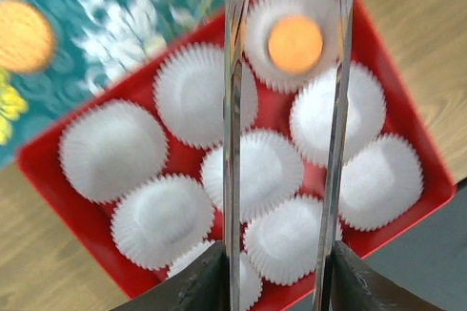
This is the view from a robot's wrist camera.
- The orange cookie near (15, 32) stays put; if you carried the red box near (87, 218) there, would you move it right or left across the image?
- Left
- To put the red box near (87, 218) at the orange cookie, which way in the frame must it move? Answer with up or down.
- Up
